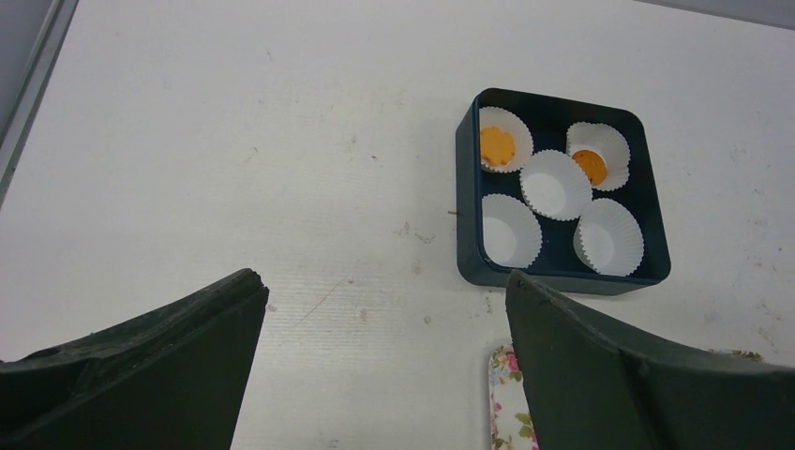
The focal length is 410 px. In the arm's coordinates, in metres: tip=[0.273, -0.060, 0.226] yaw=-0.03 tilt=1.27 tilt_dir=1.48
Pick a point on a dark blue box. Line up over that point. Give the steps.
Dark blue box: at (547, 114)
Where the gripper would land: (341, 339)
Error right in the image ≈ 0.201 m
Error up in the image ≈ 0.235 m
Image right, in the arm's axes = (cos(yaw), sin(yaw)) = (cos(-0.03), sin(-0.03)) = (1.000, -0.030)
Image up, in the arm's axes = (-sin(yaw), cos(yaw)) = (0.030, 1.000)
Move = error right · image right + error up · image up = 0.201 · (1.000, -0.030) + 0.235 · (0.030, 1.000) = (0.208, 0.229) m
Target = tip + move = (0.273, -0.060) + (0.208, 0.229) = (0.481, 0.169) m
Length of the move = √(0.208² + 0.229²) = 0.309 m
Already lined up (within 0.02 m)? 0.309 ≥ 0.02, so no
